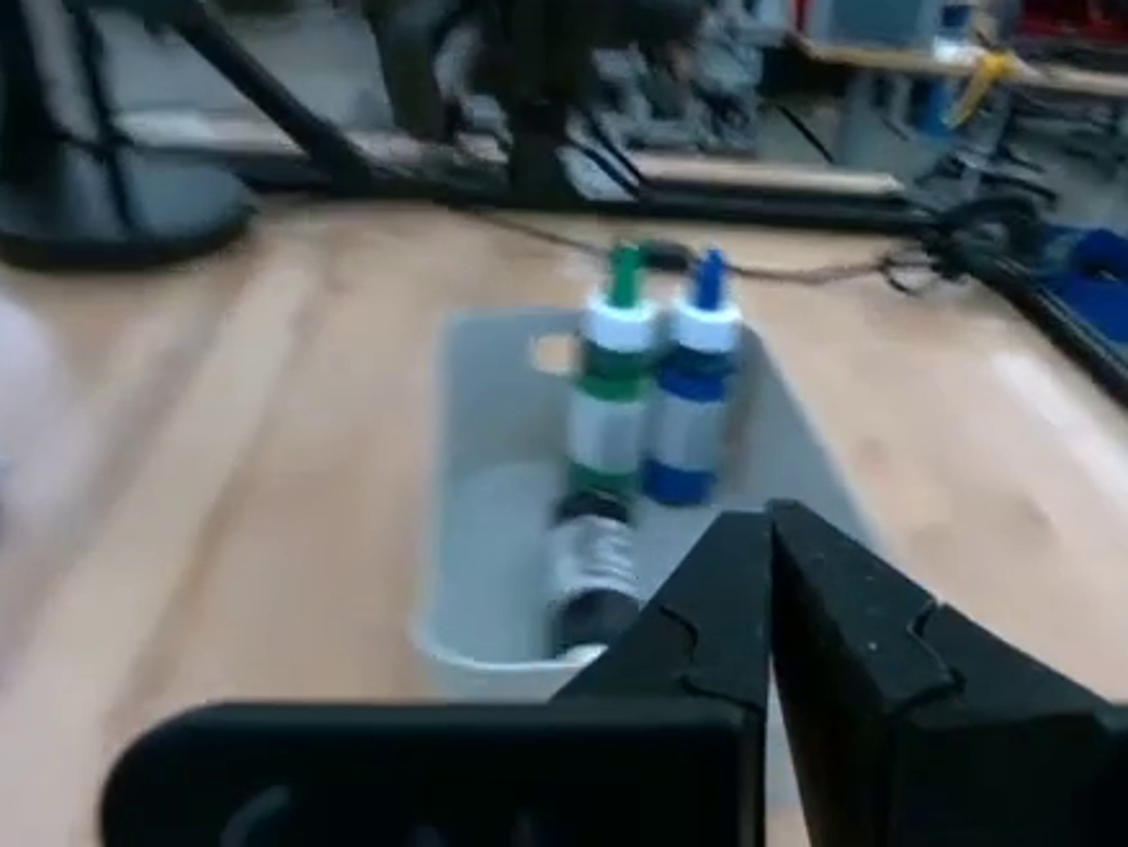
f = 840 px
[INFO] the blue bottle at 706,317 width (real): 3 cm
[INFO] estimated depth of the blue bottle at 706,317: 33 cm
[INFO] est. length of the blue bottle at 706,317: 11 cm
